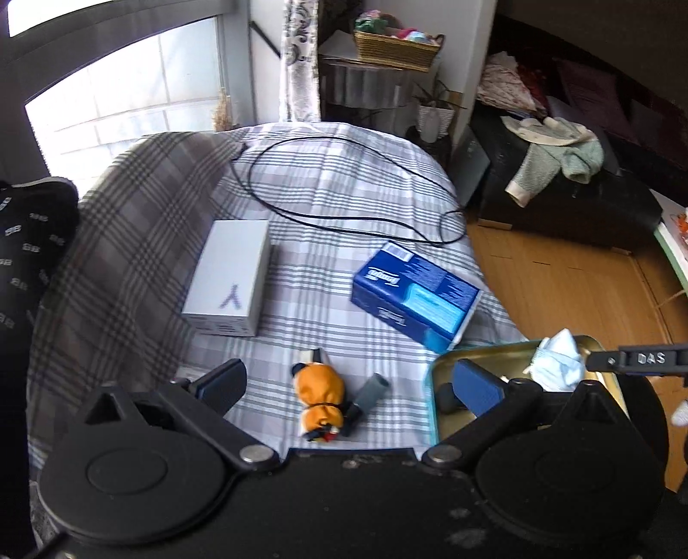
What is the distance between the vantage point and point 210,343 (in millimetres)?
413

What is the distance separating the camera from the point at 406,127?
1165 millimetres

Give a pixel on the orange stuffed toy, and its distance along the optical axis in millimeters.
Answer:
(318, 400), 324 millimeters

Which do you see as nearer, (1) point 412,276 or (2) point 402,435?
(2) point 402,435

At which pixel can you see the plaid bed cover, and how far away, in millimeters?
(327, 207), 593 millimeters

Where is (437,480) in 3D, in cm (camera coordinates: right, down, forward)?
(1.6, 3.7, 5.1)

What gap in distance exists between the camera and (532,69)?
1.077 meters

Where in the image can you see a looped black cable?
(344, 189)

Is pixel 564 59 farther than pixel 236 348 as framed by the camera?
Yes

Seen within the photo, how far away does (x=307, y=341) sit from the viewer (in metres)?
0.425

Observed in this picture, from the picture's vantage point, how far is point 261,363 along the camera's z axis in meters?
0.402

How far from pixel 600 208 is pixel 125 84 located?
3.194 metres

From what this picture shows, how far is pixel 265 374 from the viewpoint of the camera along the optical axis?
39.2 centimetres

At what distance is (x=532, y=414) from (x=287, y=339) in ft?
1.225

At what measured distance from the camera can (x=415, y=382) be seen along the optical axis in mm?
396

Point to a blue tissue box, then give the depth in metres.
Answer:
(415, 297), 0.408 metres

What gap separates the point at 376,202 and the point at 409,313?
0.288m

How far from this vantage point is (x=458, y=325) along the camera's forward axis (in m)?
0.386

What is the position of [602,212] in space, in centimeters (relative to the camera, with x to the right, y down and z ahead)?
(102.4, -29.5, 100.6)

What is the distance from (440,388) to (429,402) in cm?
2.9

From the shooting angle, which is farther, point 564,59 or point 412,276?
point 564,59

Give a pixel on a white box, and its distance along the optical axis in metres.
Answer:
[228, 275], 0.419 metres
